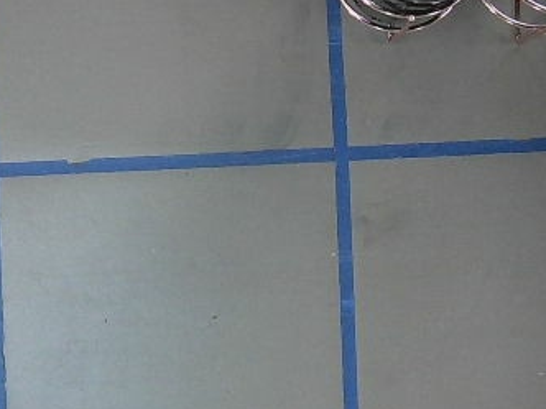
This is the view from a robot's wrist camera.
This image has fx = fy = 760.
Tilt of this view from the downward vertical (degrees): 6
